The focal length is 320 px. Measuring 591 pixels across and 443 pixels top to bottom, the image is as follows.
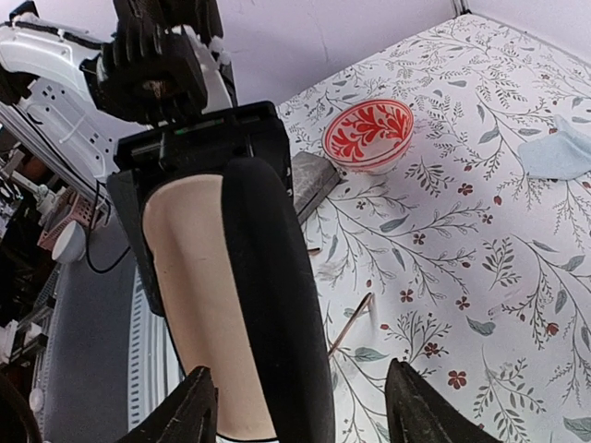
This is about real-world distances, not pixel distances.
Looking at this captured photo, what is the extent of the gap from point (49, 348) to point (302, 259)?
794mm

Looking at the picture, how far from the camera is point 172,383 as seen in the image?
13.37 inches

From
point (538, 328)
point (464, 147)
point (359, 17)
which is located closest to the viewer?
point (538, 328)

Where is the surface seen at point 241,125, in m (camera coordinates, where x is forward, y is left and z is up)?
(0.166, 0.030, 0.052)

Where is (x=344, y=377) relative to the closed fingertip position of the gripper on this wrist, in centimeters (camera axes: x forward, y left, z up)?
(16.8, -4.2, -9.2)

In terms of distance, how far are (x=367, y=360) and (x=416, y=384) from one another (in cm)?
20.6

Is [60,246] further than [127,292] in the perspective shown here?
Yes

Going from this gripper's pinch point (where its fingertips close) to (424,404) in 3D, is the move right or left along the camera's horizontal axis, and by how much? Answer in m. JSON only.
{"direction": "right", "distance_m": 0.031}

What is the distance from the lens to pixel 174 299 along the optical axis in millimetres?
137

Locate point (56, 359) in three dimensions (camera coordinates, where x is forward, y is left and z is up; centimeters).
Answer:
(50.0, 52.3, -30.4)

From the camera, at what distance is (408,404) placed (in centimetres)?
7.5

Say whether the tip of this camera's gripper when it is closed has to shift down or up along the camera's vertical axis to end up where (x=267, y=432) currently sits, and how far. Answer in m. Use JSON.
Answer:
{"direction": "down", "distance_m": 0.072}

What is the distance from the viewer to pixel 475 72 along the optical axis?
40.5cm

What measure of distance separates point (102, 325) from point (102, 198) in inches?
14.80

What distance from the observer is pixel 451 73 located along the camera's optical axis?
0.429m

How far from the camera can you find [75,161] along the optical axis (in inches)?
25.24

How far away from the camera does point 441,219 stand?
0.306 m

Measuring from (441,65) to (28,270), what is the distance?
3891mm

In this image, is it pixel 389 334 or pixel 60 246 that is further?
pixel 60 246

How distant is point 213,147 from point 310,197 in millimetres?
237

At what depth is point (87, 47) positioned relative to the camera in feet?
0.719

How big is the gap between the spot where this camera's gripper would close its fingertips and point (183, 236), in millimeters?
73

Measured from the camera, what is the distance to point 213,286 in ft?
0.428

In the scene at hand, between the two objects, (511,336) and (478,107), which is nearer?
(511,336)

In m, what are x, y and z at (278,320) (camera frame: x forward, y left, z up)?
(0.076, 0.005, -0.025)

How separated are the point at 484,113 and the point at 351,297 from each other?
0.299 m

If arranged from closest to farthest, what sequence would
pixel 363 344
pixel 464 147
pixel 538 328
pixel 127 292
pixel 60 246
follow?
1. pixel 538 328
2. pixel 363 344
3. pixel 464 147
4. pixel 127 292
5. pixel 60 246
